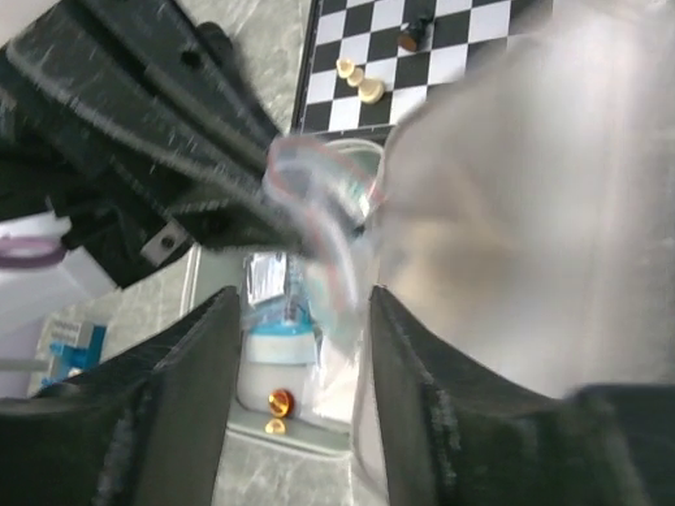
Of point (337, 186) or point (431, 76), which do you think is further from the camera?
point (431, 76)

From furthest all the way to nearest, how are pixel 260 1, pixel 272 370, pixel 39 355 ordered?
pixel 39 355 → pixel 260 1 → pixel 272 370

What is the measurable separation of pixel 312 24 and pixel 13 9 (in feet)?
1.478

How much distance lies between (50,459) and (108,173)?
0.159 meters

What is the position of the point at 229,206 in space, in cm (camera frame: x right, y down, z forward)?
(-3.8, -1.7, 17.8)

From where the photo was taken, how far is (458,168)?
0.401m

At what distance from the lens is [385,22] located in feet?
1.688

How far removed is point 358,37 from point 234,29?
23.2cm

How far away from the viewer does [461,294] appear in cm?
38.3

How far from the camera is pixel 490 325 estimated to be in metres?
0.374

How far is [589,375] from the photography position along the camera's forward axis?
0.364 metres

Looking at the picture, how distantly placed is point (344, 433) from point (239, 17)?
54.7 centimetres

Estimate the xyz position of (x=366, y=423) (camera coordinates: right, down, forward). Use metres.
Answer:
(0.021, 0.124, 0.377)

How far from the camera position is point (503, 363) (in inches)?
14.37

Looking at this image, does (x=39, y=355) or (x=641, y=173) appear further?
(x=39, y=355)

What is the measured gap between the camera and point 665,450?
3.2cm

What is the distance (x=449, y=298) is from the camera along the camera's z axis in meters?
0.384

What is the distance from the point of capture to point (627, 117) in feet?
1.286

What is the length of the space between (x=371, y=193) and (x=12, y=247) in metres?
0.224

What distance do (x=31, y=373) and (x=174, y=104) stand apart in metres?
0.838

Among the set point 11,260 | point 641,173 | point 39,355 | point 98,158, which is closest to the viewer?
point 98,158

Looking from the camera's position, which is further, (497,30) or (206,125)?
(497,30)

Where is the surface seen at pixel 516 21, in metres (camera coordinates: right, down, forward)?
(0.156, -0.201, 0.439)
